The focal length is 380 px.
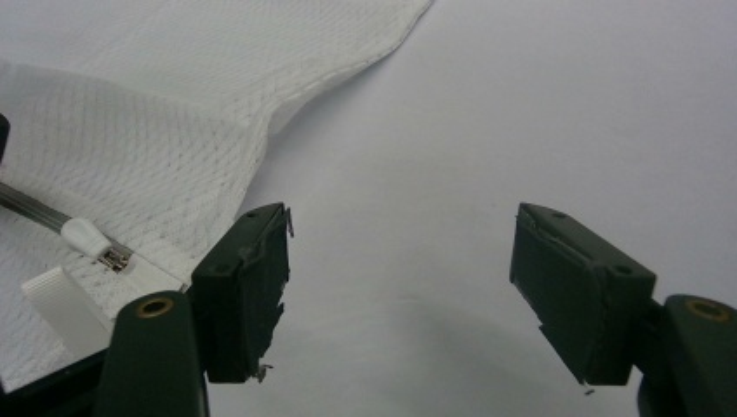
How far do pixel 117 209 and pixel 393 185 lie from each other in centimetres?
12.5

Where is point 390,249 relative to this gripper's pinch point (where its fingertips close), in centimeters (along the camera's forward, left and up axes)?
(3.8, 0.0, -0.8)

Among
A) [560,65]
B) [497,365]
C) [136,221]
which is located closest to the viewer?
[497,365]

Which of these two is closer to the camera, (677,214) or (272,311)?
(272,311)

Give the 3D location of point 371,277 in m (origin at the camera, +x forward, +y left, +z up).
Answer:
(0.144, -0.002, -0.026)

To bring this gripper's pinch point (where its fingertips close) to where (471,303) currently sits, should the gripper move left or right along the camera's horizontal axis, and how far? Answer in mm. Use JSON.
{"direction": "right", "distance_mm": 29}

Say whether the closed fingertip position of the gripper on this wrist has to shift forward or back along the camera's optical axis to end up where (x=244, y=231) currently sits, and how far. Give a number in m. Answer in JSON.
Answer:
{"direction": "back", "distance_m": 0.028}

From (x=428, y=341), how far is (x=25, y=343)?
0.146 metres

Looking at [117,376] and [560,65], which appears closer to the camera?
[117,376]

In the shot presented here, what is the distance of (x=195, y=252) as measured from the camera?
0.149 meters

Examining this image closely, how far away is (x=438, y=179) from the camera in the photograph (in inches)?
6.65

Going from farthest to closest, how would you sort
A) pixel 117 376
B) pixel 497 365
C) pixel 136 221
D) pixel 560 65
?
pixel 560 65 → pixel 136 221 → pixel 497 365 → pixel 117 376

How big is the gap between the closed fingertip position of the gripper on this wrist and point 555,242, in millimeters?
44

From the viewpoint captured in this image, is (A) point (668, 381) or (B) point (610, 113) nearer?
(A) point (668, 381)

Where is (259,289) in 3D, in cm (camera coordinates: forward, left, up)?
(7.7, 2.2, -1.6)

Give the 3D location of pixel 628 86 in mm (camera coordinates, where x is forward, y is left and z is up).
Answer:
(199, -139, 66)

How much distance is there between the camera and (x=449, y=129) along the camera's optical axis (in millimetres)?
186

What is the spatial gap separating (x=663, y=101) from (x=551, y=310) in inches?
6.78

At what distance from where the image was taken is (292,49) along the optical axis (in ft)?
0.765

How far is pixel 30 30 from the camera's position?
27.0cm

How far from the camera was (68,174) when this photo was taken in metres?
0.185

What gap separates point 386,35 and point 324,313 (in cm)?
17.7

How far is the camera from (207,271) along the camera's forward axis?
68mm

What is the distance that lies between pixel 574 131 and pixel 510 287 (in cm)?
9.3

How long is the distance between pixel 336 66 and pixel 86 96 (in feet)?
0.464

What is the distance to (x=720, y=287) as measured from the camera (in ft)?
0.445

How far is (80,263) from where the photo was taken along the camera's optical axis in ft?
0.501
